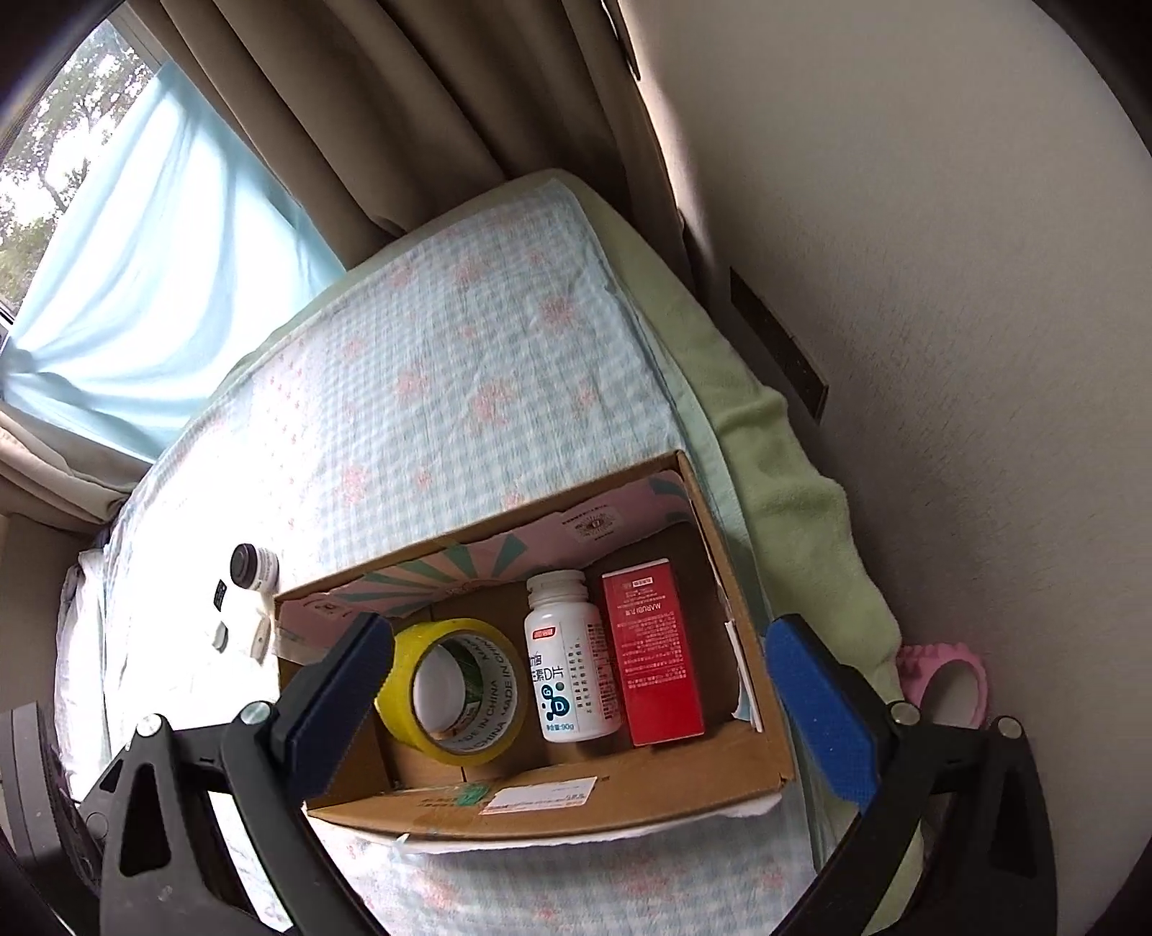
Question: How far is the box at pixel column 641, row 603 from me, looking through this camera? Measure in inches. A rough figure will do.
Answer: 9 in.

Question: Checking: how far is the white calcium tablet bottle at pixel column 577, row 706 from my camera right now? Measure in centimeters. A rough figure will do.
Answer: 22 cm.

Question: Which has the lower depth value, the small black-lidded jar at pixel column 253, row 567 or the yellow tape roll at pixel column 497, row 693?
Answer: The yellow tape roll.

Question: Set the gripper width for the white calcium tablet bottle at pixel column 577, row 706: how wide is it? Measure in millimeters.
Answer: 44 mm.

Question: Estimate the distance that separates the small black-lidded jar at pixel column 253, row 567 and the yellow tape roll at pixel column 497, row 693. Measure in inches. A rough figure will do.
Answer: 12 in.

